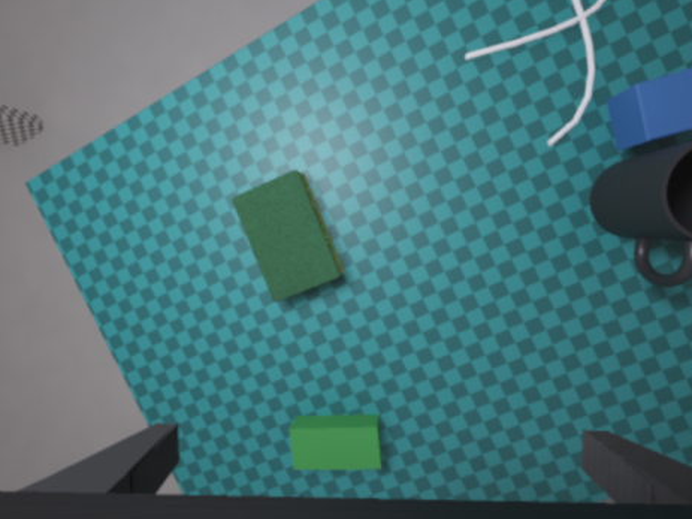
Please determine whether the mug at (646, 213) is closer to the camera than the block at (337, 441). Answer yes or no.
yes
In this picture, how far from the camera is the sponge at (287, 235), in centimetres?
38 centimetres.
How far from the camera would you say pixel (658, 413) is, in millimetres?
Pixel (658, 413) sits about 390 millimetres away.
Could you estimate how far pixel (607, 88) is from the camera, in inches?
About 15 inches from the camera.
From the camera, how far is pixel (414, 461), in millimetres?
It's roughly 422 millimetres from the lens.
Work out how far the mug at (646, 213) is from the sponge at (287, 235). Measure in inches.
approx 11 inches
